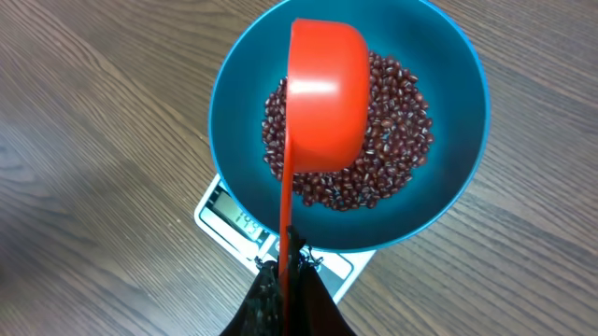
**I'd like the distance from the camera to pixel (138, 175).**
approx. 0.322 m

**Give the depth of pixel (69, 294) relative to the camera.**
approx. 0.323 m

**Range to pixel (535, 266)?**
approx. 0.238 m

